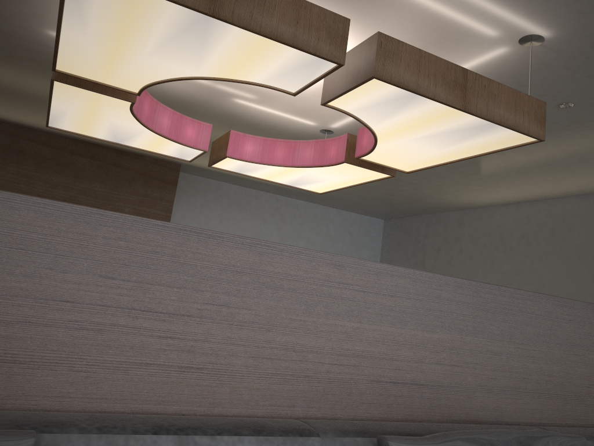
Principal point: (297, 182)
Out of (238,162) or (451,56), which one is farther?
(238,162)

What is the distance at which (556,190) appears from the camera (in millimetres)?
5875

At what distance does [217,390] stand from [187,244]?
1.06ft

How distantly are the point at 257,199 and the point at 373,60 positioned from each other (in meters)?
5.97

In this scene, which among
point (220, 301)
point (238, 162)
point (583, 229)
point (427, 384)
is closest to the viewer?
point (220, 301)

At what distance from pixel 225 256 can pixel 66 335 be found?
35cm

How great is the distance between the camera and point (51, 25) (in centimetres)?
358

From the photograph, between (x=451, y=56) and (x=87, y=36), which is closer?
(x=87, y=36)

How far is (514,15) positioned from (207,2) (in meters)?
1.69

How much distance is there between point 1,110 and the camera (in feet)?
18.9

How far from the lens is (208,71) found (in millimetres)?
2505

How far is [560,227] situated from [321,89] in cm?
379

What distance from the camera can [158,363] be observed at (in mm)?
1061

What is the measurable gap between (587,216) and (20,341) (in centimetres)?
616

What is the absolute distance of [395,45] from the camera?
2.37 meters

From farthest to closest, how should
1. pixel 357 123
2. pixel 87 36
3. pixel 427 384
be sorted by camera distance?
pixel 357 123
pixel 87 36
pixel 427 384

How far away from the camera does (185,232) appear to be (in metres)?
1.12

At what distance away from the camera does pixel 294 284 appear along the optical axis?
1228 millimetres

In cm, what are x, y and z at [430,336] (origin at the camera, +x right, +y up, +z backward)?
(36, -42, -139)

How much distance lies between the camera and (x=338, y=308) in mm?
1273

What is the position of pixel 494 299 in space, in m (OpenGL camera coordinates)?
(0.58, -0.35, -1.52)

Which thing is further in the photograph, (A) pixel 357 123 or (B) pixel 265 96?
(A) pixel 357 123

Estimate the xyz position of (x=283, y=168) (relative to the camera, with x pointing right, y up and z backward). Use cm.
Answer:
(-11, 11, -417)
